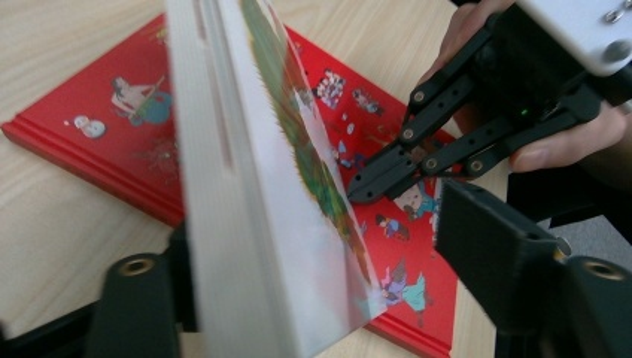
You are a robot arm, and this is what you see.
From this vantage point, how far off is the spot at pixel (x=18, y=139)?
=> 5.6 in
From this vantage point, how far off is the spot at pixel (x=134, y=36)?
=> 7.4 in
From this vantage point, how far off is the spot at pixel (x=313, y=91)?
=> 9.0 in
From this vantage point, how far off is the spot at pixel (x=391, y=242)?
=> 7.8 in
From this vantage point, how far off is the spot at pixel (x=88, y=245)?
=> 5.5 in
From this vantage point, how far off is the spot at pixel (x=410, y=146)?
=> 7.3 in
